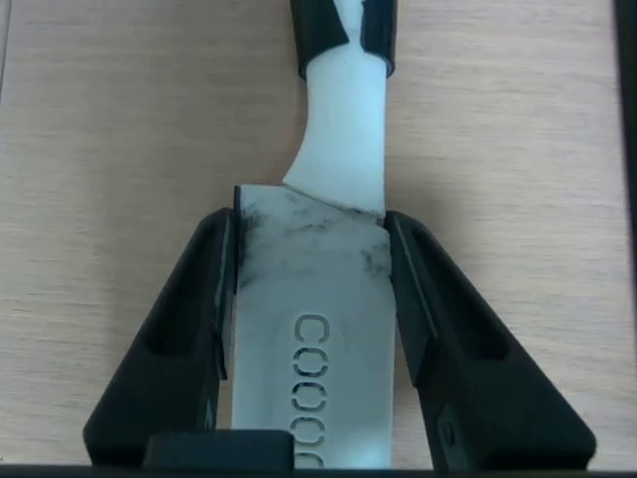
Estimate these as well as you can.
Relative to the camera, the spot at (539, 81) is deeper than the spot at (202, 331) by 7 centimetres.
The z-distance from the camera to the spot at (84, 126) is 14 centimetres.
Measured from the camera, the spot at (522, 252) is 15 centimetres away.
